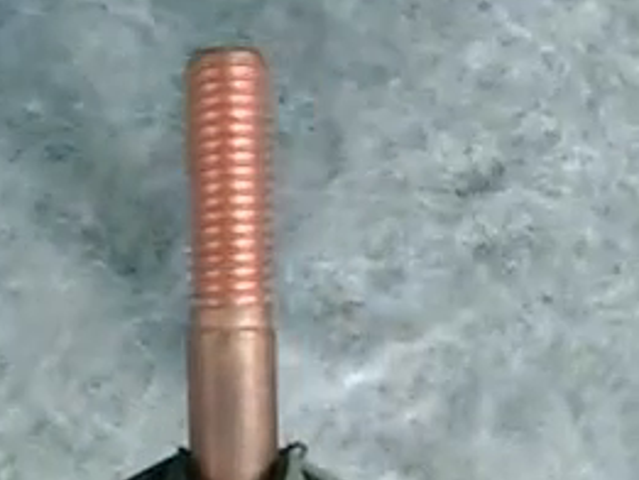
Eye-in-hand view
When the surface at [199, 285] and the surface at [483, 60] are compared by distance to the camera, the closer is the surface at [199, 285].
The surface at [608, 148] appears at a camera distance of 16.0 centimetres.
The camera's distance to the surface at [192, 6] comes out to 14.5 centimetres.
Measured in 3D, the distance from the surface at [566, 111] to the surface at [483, 60] is 1.4 centimetres.
The z-distance from the camera to the surface at [500, 101] is 15.6 centimetres.
Along the camera's viewing axis, the surface at [219, 402] is 11.7 centimetres out.
Along the camera's viewing axis, the surface at [566, 111] is 15.8 centimetres out.
From the surface at [199, 285] to the surface at [219, 402] it is 1.3 centimetres.
